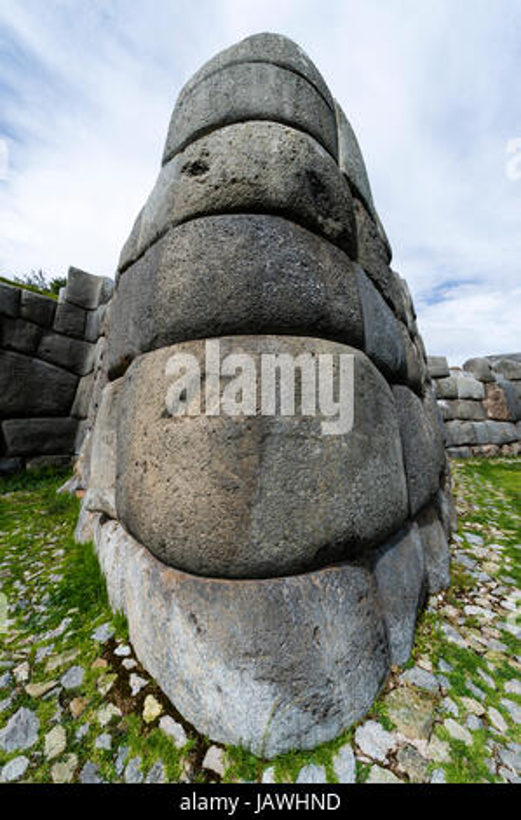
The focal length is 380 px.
Please tell me the depth of the large stone block at (251, 648) as seen from the camera. No need to be exact.
6 feet

